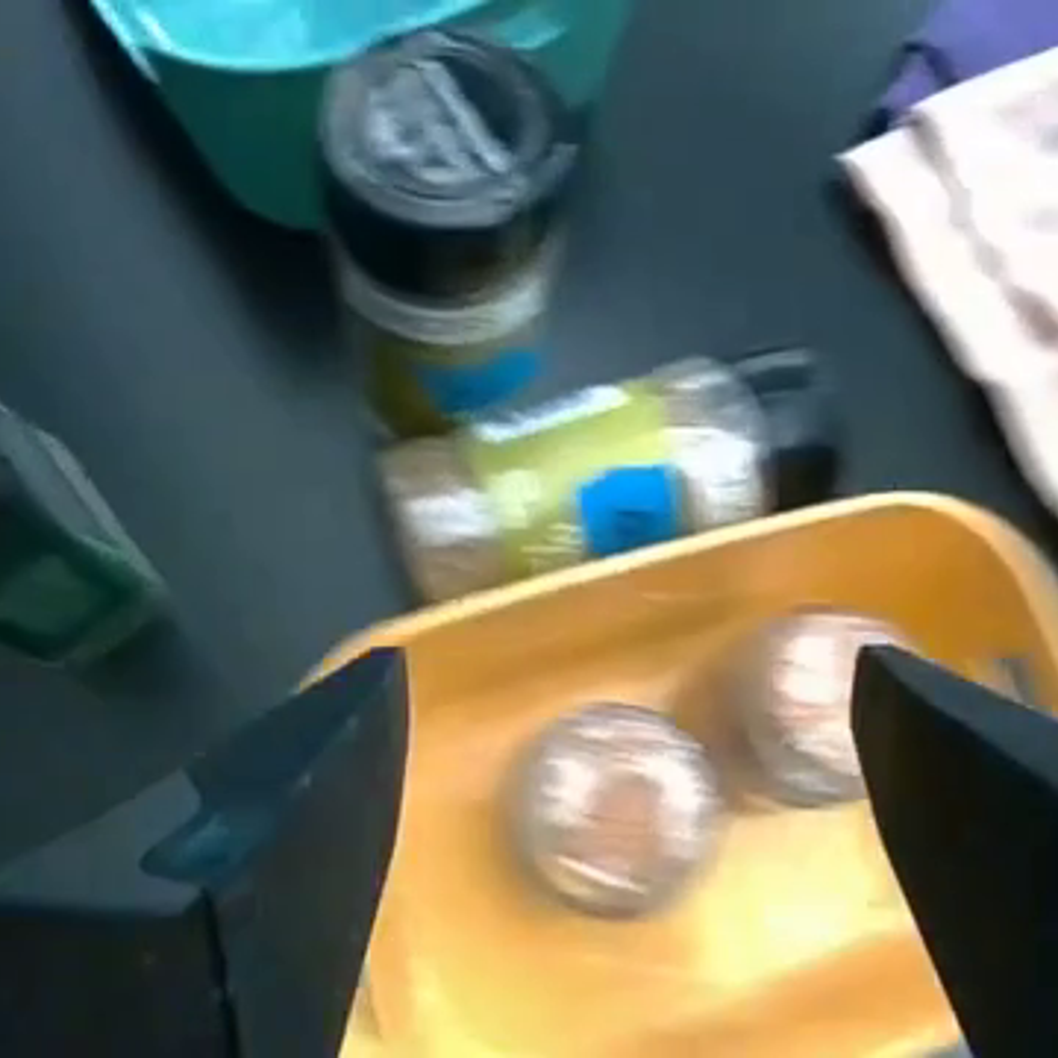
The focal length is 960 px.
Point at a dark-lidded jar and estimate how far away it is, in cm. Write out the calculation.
Position in the image: (451, 142)
Edges: (334, 246), (555, 214)
Size in the image = √((555 − 334)² + (246 − 214)²) = 223 px
Physical size ≈ 4.0 cm
Distance = focal length × physical size ÷ size in the image = 960 × 4.0 ÷ 223 = 17.2 cm
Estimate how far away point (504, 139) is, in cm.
16.4
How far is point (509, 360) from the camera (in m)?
0.208
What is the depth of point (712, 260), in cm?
28.4
